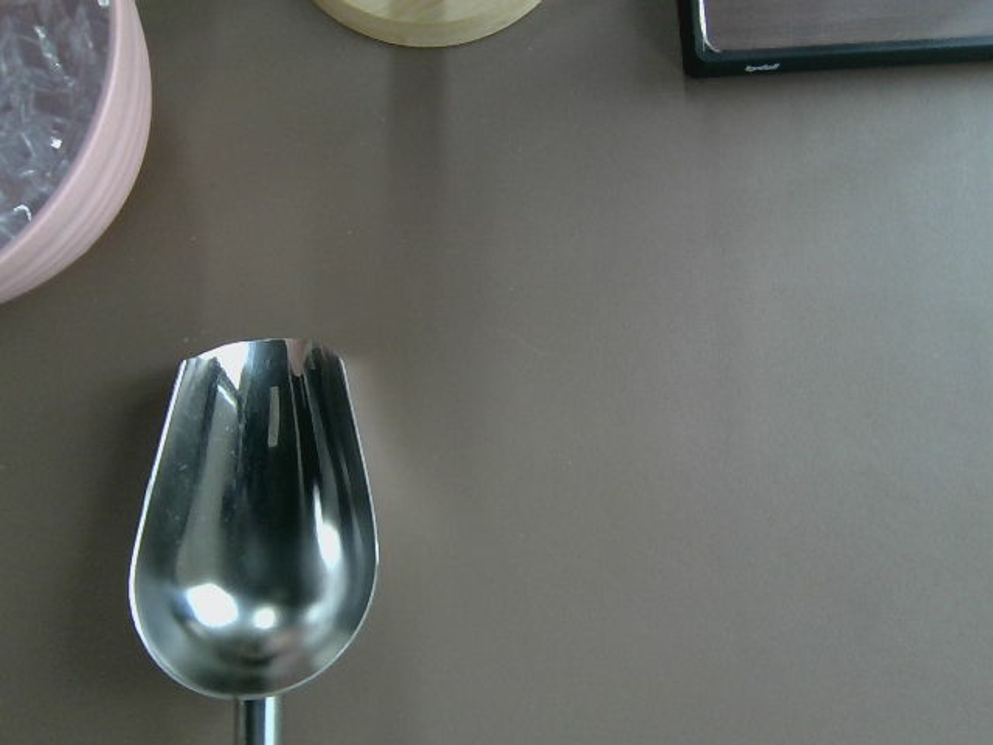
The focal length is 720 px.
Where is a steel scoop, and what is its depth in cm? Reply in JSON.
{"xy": [255, 528], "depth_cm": 29.4}
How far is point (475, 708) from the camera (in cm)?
31.8
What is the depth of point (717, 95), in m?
0.34
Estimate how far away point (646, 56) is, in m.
0.34
